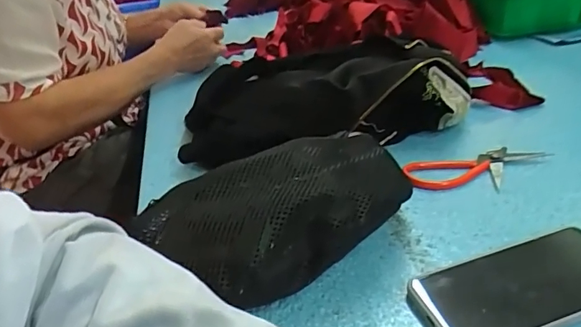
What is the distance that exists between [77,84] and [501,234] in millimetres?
558

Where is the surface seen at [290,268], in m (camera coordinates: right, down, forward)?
(0.000, 0.075, 0.342)

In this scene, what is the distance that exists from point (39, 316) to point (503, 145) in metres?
0.482

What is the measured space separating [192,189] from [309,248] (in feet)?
0.337

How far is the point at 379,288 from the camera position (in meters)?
0.381

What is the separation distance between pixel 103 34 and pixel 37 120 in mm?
209

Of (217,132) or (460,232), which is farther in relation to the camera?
(217,132)

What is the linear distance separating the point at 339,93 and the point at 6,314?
0.387 metres

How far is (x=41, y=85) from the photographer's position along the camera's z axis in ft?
2.040

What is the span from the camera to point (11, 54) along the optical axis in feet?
1.945

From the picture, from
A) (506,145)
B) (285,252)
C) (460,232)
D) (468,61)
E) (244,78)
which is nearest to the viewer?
(285,252)

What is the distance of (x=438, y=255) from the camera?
0.410 m

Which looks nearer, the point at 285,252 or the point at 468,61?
the point at 285,252

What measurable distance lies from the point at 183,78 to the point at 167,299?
604 millimetres

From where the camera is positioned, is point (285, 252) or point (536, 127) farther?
point (536, 127)

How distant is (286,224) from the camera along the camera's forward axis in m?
0.342

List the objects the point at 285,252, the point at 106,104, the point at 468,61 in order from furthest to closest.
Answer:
the point at 468,61 → the point at 106,104 → the point at 285,252

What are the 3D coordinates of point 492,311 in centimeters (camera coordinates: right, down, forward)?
(14.1, 10.3, 33.8)

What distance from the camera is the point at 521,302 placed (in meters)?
0.340

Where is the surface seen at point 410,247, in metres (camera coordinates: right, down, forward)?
(0.105, 0.073, 0.420)

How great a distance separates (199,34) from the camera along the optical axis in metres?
0.768

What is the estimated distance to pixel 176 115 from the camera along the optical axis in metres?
0.680

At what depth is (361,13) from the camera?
2.453 feet
